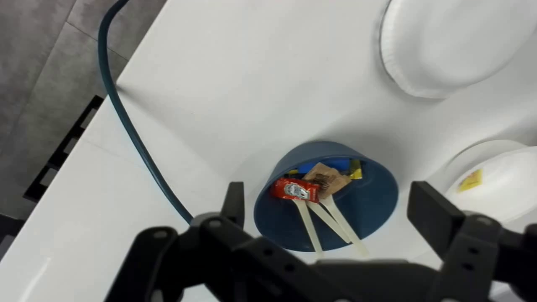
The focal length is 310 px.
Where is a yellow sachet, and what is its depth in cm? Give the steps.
Pixel: (470, 180)
Endpoints: (457, 189), (481, 175)
Size in the image = √((481 − 457)² + (189 − 175)²) = 28 px
Actual size ≈ 3.8 cm
Distance = focal length × actual size ÷ size in the image = 310 × 3.8 ÷ 28 = 42.1 cm
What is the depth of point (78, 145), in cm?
36.0
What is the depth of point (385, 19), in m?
0.283
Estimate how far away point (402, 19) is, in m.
0.274
